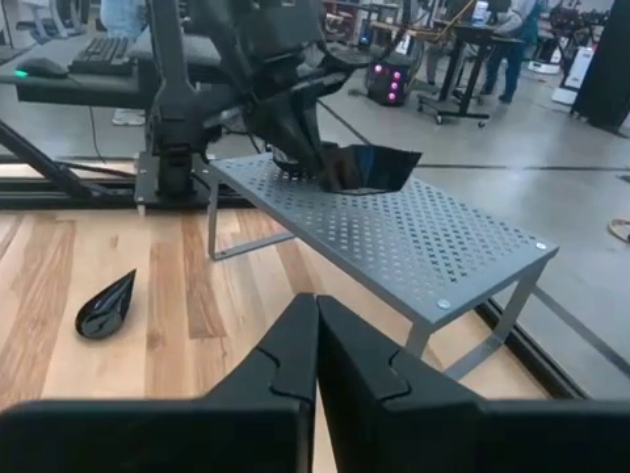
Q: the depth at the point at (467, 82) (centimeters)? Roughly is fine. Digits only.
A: 510
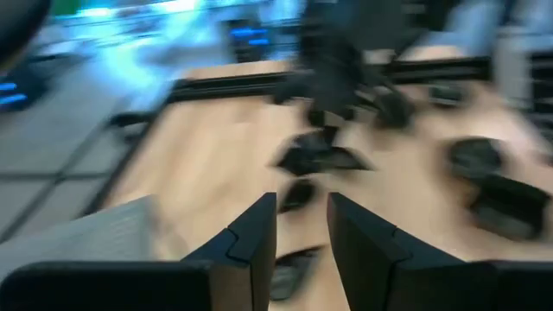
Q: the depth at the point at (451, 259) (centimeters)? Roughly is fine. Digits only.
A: 6
